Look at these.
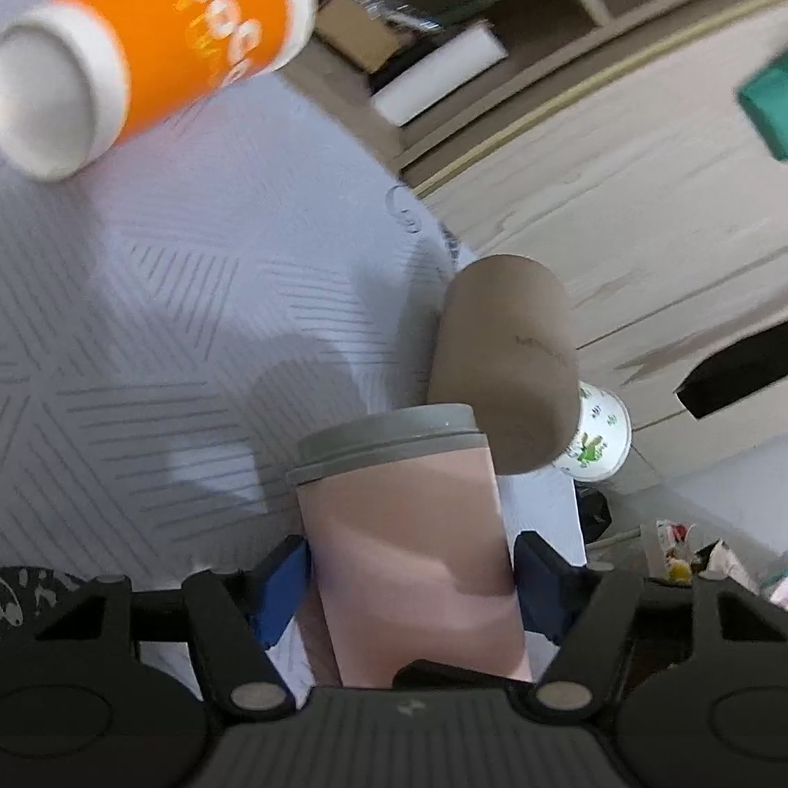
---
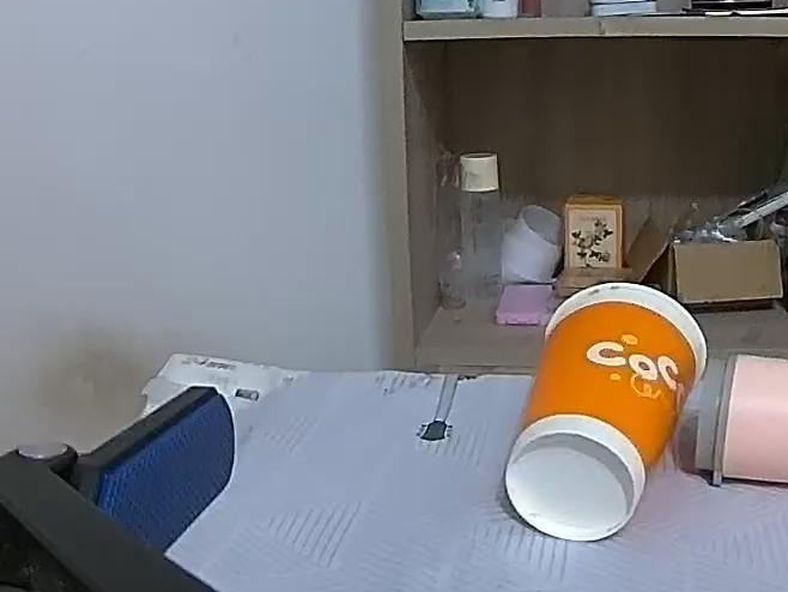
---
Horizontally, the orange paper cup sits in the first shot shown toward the left.
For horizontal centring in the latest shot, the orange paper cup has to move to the left.
